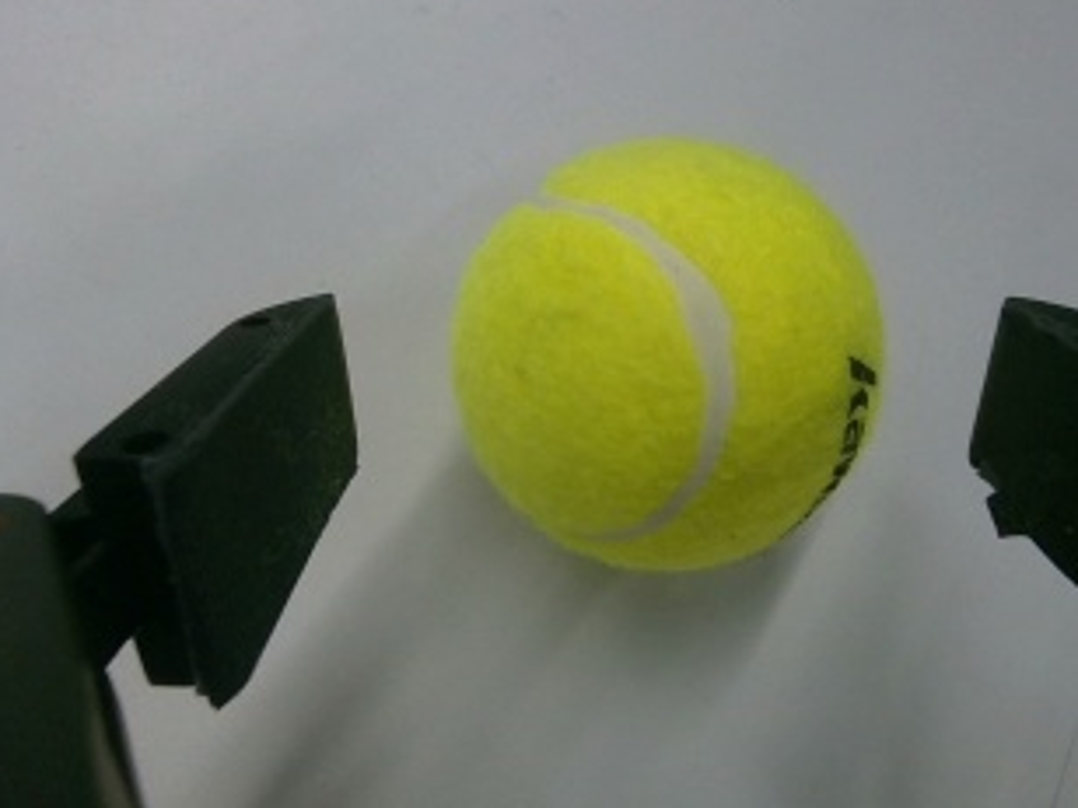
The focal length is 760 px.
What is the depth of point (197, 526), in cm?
6.7
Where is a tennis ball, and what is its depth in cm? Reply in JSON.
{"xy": [670, 323], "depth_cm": 9.0}
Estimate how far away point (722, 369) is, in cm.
9.0
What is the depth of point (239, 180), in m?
0.162
